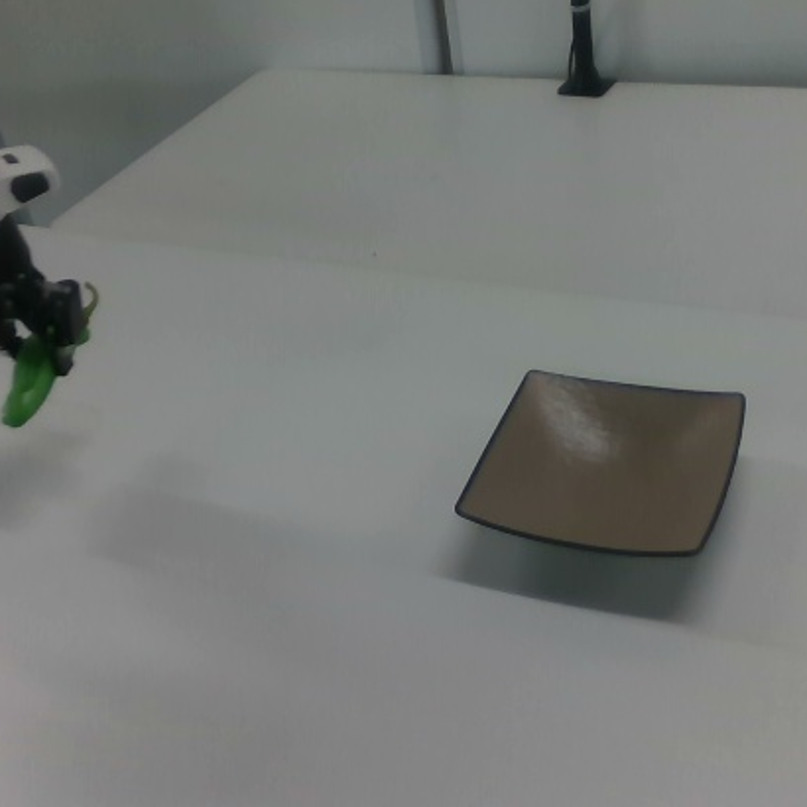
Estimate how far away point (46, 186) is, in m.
1.05
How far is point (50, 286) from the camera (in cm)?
108.8
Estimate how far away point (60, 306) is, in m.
1.09
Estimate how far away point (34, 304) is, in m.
1.10
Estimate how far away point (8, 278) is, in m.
1.06
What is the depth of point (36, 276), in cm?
109.3
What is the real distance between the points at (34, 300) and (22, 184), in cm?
11.4
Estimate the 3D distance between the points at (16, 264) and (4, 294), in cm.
4.1
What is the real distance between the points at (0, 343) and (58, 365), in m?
0.06
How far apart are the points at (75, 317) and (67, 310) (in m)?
0.03
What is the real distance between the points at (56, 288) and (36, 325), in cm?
4.6
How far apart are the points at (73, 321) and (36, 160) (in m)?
0.16
